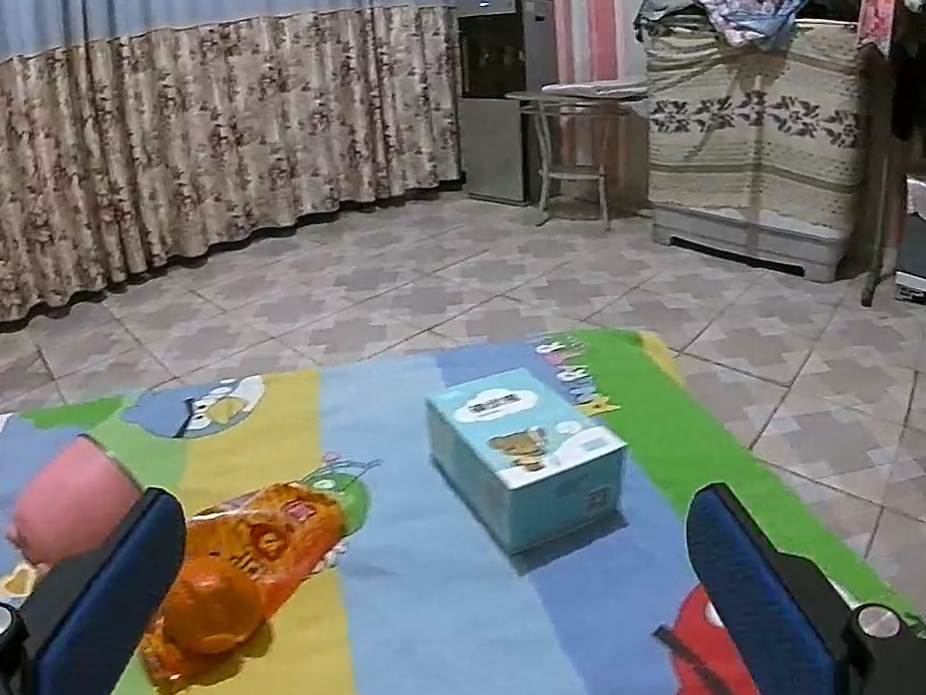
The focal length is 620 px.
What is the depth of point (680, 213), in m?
2.075
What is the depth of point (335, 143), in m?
2.659
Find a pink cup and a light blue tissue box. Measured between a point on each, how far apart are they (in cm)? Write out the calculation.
Pink cup: pixel (70, 508), depth ≈ 25.9 cm
Light blue tissue box: pixel (529, 463), depth ≈ 30.0 cm
Gap across the image ≈ 23.0 cm
Depth gap = 30.0 - 25.9 = 4.1 cm
Straight-line distance = √(gap across the image² + depth gap²) = √(23.0² + 4.1²) = 23.4 cm
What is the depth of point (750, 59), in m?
1.657
